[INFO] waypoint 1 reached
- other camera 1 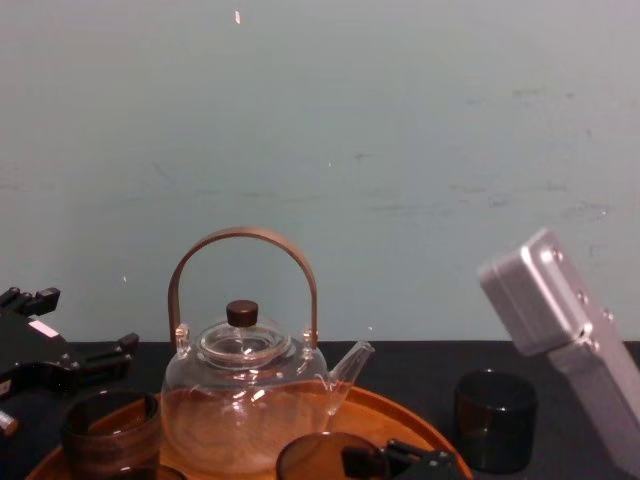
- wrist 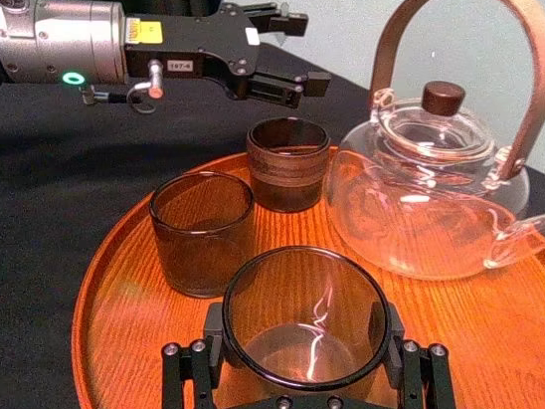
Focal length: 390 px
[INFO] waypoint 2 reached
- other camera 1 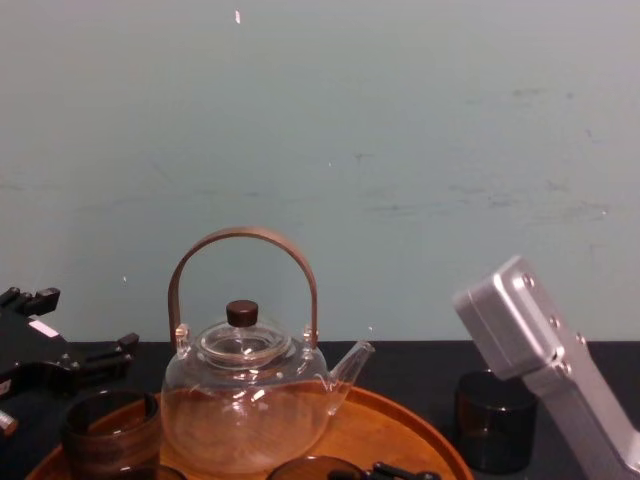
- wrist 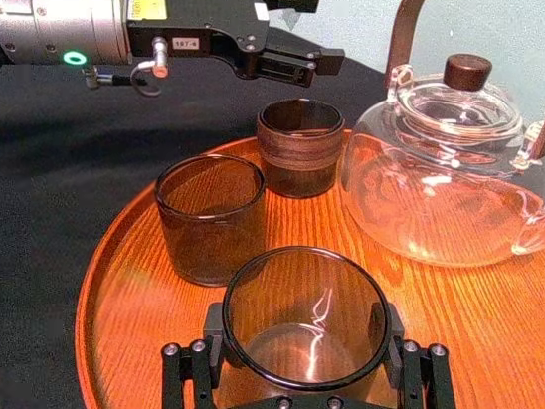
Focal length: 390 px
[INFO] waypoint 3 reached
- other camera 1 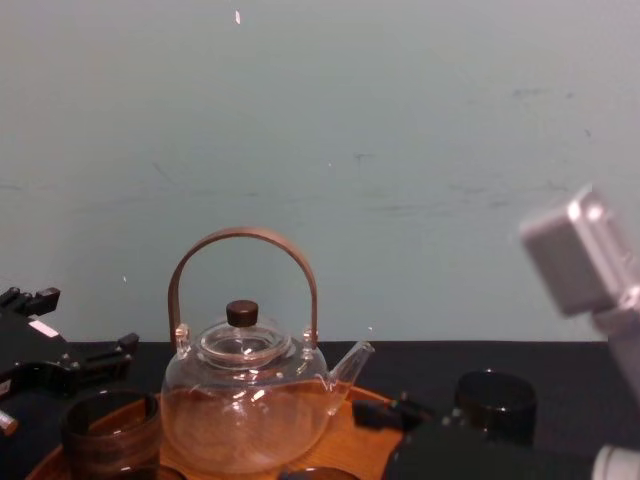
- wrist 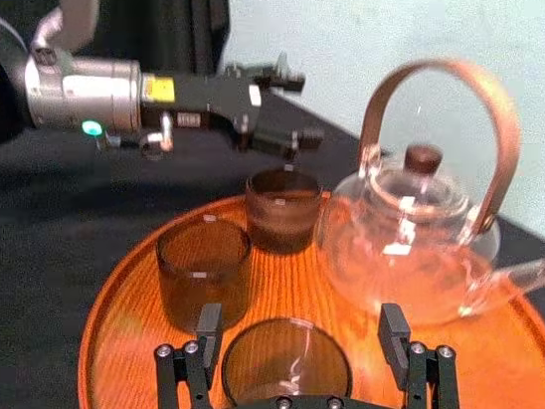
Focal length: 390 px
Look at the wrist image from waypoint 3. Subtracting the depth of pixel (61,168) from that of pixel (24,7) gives 0.40 meters.
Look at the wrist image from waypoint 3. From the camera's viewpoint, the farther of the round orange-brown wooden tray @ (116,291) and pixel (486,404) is the round orange-brown wooden tray @ (116,291).
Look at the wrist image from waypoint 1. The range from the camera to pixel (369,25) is 0.57 meters.
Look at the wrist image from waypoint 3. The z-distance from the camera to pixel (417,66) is 0.27 meters.
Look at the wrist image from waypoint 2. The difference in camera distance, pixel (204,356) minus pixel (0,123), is -0.30 meters.
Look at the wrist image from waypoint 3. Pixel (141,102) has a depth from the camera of 0.31 meters.
